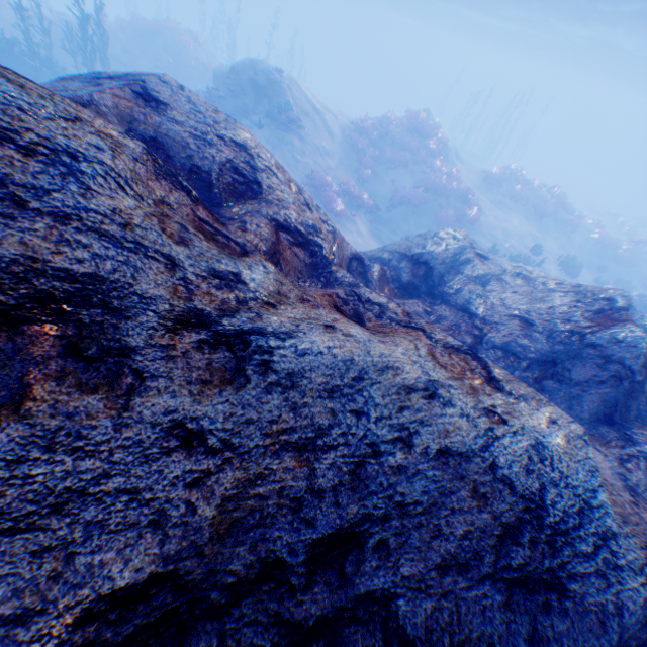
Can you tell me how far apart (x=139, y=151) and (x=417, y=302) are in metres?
5.36

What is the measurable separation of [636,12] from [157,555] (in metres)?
35.5

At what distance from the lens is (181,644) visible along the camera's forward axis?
1805 mm

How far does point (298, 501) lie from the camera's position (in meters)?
2.08

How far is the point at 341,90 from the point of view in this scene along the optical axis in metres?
68.4

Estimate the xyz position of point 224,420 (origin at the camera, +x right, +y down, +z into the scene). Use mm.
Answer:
(-623, 610, 2045)

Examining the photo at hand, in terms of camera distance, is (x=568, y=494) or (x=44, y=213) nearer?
(x=44, y=213)

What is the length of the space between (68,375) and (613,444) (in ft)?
19.2

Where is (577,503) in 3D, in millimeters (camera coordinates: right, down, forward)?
(1816, 1289, 2311)

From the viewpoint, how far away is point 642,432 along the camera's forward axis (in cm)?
441

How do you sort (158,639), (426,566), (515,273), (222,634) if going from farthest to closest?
(515,273)
(426,566)
(222,634)
(158,639)

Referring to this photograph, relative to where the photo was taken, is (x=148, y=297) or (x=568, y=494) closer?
(x=148, y=297)

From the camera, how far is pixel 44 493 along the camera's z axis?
4.89ft

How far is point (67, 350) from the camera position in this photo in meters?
1.73

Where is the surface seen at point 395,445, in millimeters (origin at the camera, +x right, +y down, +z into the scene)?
(530, 893, 2371)

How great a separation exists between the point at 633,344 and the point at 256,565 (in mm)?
5899

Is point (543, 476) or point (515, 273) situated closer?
point (543, 476)

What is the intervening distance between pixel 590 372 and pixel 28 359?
6.45 m

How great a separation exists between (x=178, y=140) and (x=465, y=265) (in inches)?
255

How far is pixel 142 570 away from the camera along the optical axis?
162cm

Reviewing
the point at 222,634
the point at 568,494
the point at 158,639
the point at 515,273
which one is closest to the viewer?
the point at 158,639

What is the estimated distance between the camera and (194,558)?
5.93 feet

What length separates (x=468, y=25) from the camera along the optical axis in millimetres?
42312
